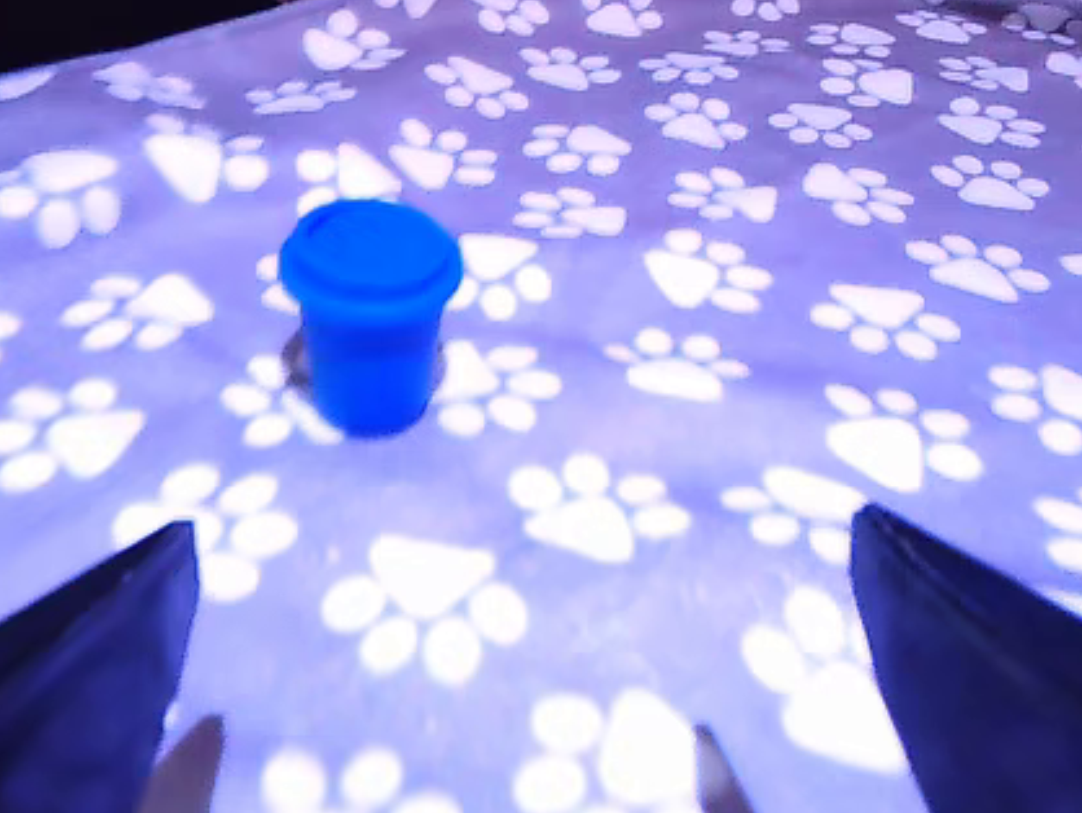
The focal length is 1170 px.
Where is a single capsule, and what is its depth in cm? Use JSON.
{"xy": [371, 314], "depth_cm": 21.8}
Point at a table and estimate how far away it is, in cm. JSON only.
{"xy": [982, 174], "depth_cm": 35.6}
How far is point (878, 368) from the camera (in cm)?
27.3
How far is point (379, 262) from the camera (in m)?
0.23
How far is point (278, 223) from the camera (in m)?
0.31
